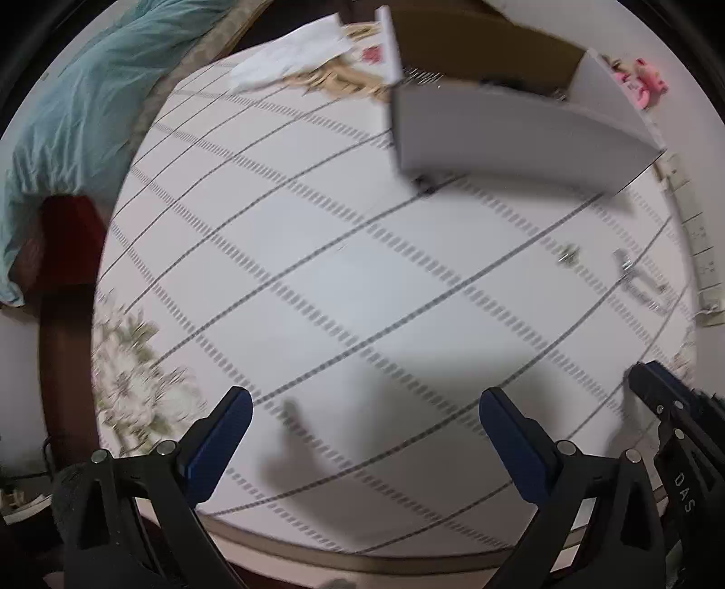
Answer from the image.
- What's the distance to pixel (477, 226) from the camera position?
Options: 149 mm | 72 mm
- 149 mm
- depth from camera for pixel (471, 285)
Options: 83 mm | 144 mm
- 144 mm
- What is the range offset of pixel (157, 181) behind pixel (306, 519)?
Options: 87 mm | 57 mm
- 57 mm
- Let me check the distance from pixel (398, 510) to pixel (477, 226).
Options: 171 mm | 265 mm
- 171 mm
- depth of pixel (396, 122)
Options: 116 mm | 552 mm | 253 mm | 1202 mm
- 116 mm
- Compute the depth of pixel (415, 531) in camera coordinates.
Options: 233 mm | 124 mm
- 124 mm
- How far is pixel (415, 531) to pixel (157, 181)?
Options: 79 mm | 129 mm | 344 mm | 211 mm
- 344 mm
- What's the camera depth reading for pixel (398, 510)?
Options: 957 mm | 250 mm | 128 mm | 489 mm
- 128 mm
